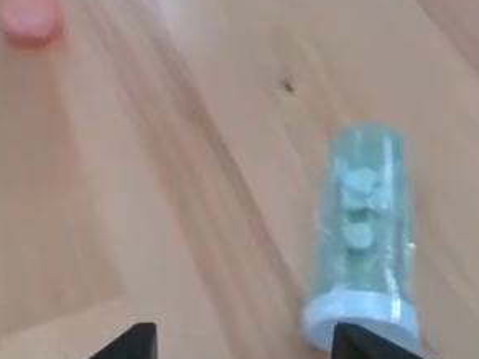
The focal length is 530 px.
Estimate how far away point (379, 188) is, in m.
0.147
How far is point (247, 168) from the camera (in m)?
0.171
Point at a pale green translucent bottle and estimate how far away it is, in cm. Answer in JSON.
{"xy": [364, 270], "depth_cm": 13.0}
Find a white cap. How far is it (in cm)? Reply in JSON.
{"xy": [372, 310], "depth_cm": 12.4}
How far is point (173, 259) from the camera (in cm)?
15.8
